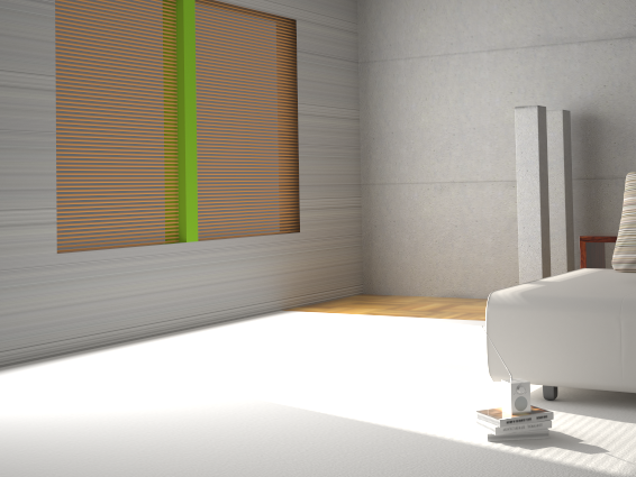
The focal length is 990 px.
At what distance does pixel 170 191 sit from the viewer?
7.81 m

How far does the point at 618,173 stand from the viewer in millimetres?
8455

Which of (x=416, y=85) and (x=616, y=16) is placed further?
(x=416, y=85)

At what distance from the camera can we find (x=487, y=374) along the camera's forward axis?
5562mm

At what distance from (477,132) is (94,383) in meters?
4.74

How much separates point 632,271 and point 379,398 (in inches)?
70.7

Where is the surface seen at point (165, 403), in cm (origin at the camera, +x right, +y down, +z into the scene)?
(-75, 81, 512)

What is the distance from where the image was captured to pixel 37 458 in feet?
13.6

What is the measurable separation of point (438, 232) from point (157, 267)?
3056mm

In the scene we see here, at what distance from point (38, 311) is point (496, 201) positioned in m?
4.33

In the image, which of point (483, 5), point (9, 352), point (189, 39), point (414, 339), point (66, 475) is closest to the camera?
point (66, 475)

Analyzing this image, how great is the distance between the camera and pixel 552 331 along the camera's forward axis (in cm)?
471

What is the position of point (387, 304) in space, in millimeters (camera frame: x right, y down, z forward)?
(626, 591, 9006)

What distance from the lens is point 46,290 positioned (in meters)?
6.63

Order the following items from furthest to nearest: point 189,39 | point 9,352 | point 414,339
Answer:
point 189,39 → point 414,339 → point 9,352

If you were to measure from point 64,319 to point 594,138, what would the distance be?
15.3 ft

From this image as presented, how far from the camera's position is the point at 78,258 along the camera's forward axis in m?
6.85

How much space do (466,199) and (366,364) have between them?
361cm

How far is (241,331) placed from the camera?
7.58 meters

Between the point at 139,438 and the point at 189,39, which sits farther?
the point at 189,39

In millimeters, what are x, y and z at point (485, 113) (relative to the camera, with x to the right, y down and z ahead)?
(1563, -1158, 9107)

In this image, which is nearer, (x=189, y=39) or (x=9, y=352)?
(x=9, y=352)

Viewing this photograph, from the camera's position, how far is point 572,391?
5.03 m
